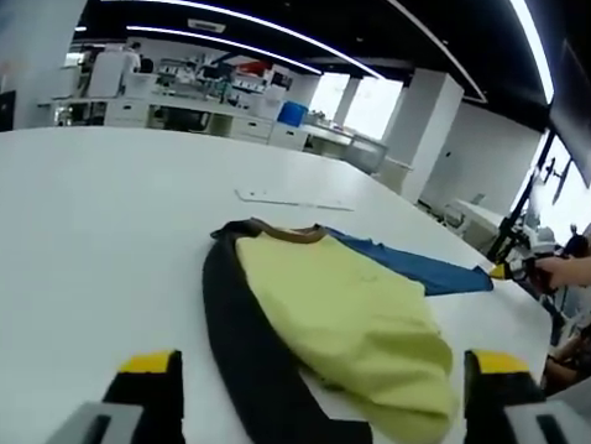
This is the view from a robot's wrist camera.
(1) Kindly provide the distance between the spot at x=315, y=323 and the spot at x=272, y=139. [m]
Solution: Roughly 2.430 m.
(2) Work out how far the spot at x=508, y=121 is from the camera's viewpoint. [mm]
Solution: 3621 mm.
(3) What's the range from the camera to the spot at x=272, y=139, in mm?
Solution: It's roughly 2465 mm from the lens.
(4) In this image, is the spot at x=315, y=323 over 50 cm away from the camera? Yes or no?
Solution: No.
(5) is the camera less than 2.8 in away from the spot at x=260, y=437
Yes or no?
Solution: No.
